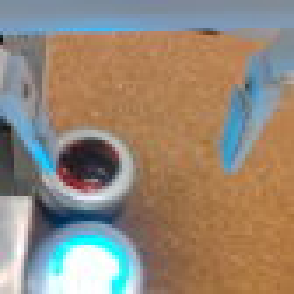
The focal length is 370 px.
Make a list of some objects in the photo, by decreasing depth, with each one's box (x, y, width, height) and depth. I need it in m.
- silver jar: [35, 130, 101, 87], 0.242 m
- silver jar: [24, 220, 120, 74], 0.211 m

